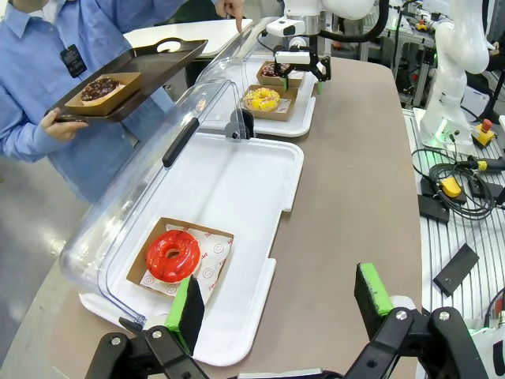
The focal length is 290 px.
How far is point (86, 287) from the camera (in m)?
0.286
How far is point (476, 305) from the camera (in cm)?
47.7
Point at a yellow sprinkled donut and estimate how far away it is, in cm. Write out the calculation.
Position in the image: (262, 99)
Endpoints: (245, 99), (279, 99)
Size in the image = 279 − 245 = 34 px
True size ≈ 9.0 cm
Distance from the camera = focal length × true size / size in the image = 290 × 9.0 / 34 = 76.8 cm
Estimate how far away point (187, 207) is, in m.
0.541
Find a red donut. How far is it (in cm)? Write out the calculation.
Position in the image: (174, 257)
Endpoints: (150, 271), (196, 241)
Size in the image = √((196 − 150)² + (271 − 241)²) = 55 px
True size ≈ 8.8 cm
Distance from the camera = focal length × true size / size in the image = 290 × 8.8 / 55 = 46.4 cm
